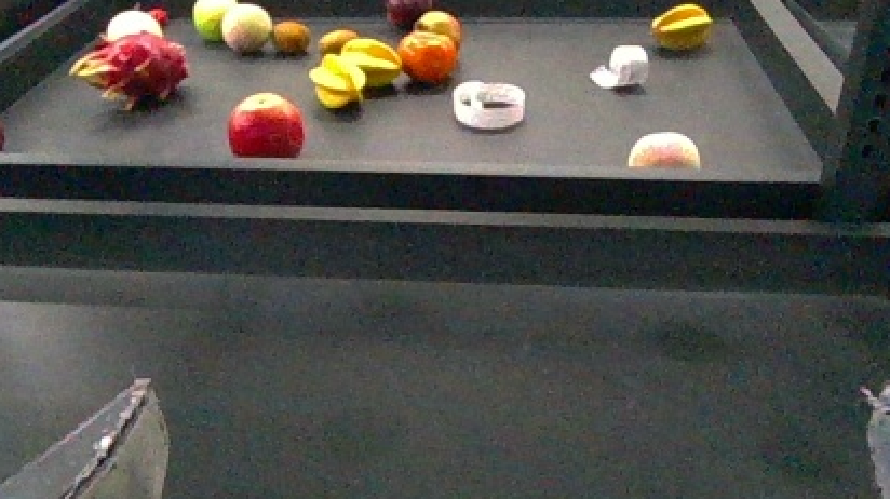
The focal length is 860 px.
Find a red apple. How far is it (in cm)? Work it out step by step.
Pixel: (266, 122)
Edge pixels: (227, 125), (303, 125)
Size in pixels = 303 - 227 = 76 px
True size ≈ 9.1 cm
Distance = focal length · true size / size in pixels = 860 · 9.1 / 76 = 103.0 cm
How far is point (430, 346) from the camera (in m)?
0.766
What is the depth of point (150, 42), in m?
1.238
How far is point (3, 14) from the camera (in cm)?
131.9
